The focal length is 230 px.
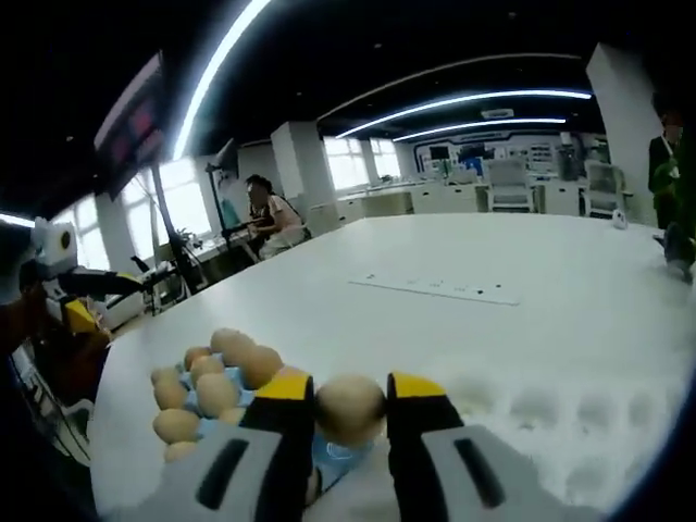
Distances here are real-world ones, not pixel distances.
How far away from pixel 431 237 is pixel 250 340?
50.0 cm

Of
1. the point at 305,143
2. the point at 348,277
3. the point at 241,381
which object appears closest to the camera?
the point at 241,381

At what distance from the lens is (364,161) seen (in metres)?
5.910

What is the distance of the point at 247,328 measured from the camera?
1.078 ft

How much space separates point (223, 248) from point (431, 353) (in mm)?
2065

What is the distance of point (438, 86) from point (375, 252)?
4.437 m

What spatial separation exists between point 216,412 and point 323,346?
0.148 meters

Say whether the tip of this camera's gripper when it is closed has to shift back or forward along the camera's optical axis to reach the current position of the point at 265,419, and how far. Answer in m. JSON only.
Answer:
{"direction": "back", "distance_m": 0.068}

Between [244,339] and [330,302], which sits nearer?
[244,339]

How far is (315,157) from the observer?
409.3 cm

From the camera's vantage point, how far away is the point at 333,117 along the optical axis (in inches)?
161.73

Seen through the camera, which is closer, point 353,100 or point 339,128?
point 353,100

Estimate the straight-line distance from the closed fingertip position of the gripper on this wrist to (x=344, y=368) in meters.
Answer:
0.099

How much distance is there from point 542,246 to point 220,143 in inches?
198.05

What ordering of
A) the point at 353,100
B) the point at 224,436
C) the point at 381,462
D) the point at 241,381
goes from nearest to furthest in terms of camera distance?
the point at 224,436
the point at 381,462
the point at 241,381
the point at 353,100

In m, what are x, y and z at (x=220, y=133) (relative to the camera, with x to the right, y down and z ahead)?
(-2.433, -2.534, 3.174)

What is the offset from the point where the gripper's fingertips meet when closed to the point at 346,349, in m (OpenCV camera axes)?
(-0.016, 0.034, 0.115)

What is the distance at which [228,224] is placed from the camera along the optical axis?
5.324ft

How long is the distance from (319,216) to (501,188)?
9.064 feet

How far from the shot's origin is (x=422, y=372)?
185mm

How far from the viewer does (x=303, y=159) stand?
12.715 ft

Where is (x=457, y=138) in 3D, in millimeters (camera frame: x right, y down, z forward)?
(3104, -3818, 5348)

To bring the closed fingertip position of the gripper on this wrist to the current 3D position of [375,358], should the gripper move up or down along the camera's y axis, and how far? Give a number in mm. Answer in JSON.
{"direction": "down", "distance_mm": 35}

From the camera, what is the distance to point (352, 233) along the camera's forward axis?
831 millimetres

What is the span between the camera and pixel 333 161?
5.239 m

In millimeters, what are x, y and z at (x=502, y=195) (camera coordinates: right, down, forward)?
(1483, -723, 1784)
